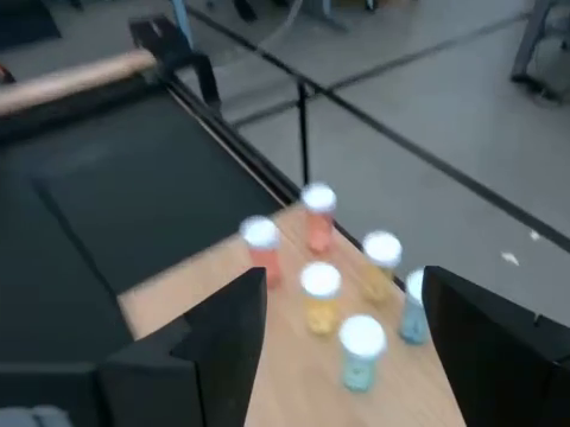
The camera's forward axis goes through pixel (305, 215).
xyz of the pink bottle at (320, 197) relative to the camera, in inches, axes x right, y down, z forward.
(0.4, -0.6, 12.3)
